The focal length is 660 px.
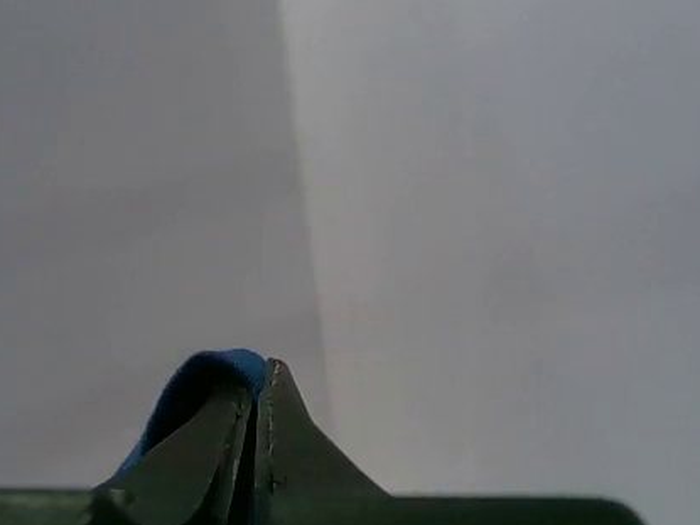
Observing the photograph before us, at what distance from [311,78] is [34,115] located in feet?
0.82

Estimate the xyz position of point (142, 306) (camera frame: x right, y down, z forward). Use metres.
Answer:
(-0.206, 0.043, 0.639)

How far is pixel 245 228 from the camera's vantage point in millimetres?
678

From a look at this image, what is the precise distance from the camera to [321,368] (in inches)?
30.82

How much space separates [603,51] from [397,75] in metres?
0.18

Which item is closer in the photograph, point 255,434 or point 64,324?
point 255,434

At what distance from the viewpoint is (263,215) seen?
68.7 cm

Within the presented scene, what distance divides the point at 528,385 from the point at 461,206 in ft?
0.47

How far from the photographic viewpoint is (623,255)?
1.341 ft

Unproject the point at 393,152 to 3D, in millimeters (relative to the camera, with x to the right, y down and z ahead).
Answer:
(35, -90, 559)

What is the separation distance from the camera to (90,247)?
59.5 centimetres

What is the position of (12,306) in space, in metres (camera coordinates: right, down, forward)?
(-0.306, 0.039, 0.570)

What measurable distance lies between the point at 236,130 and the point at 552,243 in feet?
1.09

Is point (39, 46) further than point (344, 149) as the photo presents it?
No

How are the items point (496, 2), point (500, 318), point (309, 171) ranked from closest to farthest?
1. point (496, 2)
2. point (500, 318)
3. point (309, 171)

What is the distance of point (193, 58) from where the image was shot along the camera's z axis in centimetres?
60.3

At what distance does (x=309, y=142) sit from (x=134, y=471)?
23.89 inches

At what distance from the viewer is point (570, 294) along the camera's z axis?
448mm

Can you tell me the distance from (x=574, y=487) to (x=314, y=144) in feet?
1.27

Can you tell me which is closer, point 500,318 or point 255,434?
point 255,434

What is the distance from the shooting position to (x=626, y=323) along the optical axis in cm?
41.7

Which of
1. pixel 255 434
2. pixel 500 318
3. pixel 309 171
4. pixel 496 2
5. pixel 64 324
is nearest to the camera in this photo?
pixel 255 434

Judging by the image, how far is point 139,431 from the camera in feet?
2.21
